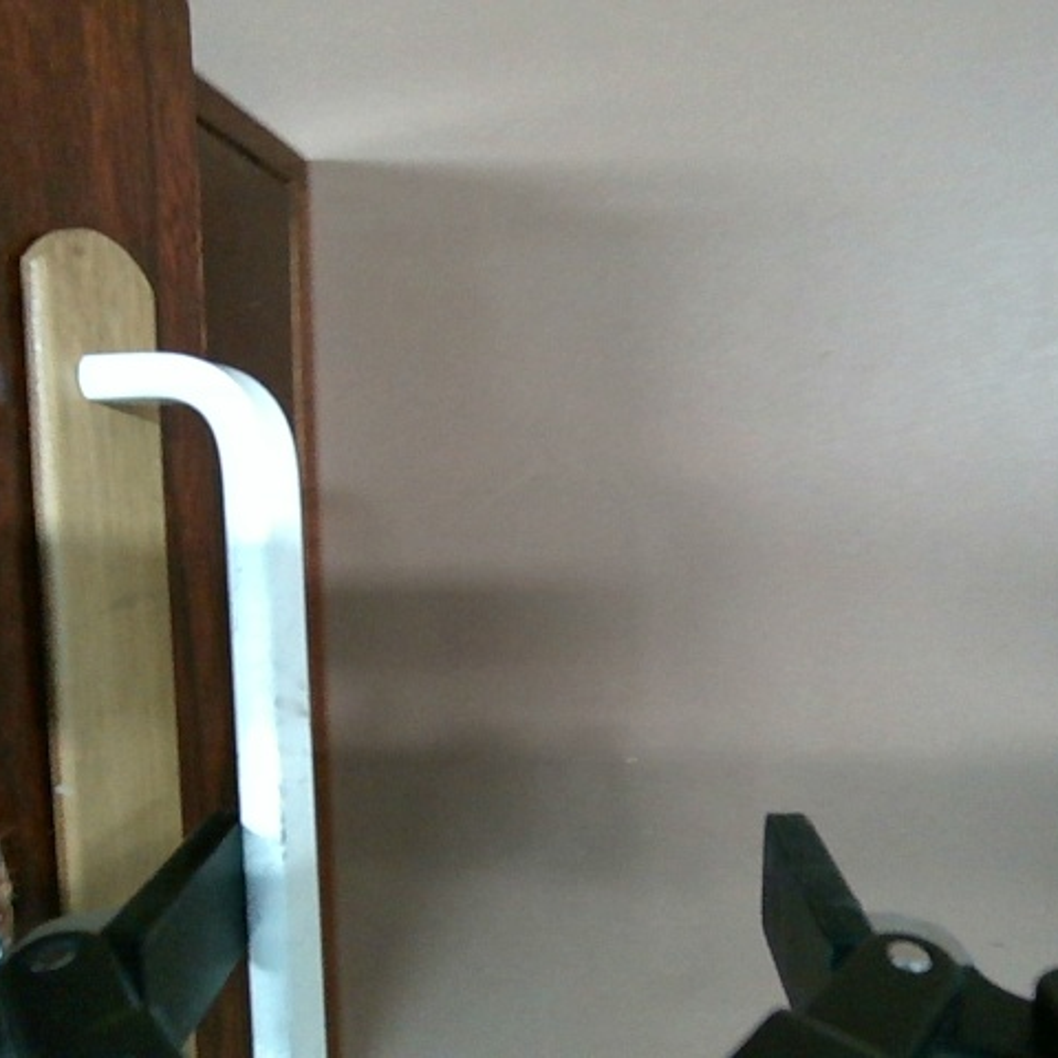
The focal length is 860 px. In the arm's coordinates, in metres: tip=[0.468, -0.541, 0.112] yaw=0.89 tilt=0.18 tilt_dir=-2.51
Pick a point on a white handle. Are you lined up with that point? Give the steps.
White handle: at (270, 706)
Going straight down, the gripper lands at: (602, 708)
Error right in the picture ~ -0.027 m
Error up in the picture ~ 0.040 m
Picture right, in the arm's axes = (cos(yaw), sin(yaw)) = (cos(0.89), sin(0.89)) = (0.629, 0.777)
Picture up, in the arm's axes = (-sin(yaw), cos(yaw)) = (-0.777, 0.629)
Move = error right * picture right + error up * picture up = -0.027 * (0.629, 0.777) + 0.040 * (-0.777, 0.629) = (-0.048, 0.004) m
Goal = tip + move = (0.468, -0.541) + (-0.048, 0.004) = (0.420, -0.537) m
Distance to move = sqrt((-0.048)**2 + 0.004**2) = 0.048 m
Lined up (within 0.02 m)? 0.048 >= 0.02, so no
